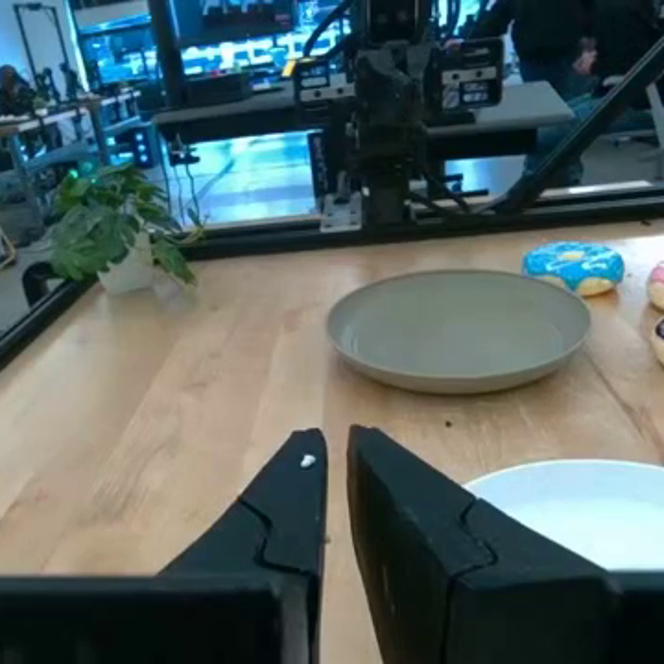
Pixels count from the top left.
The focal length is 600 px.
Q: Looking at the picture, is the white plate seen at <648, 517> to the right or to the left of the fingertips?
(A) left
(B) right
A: (B) right
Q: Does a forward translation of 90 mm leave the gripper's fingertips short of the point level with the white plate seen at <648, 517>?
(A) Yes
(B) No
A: (A) Yes
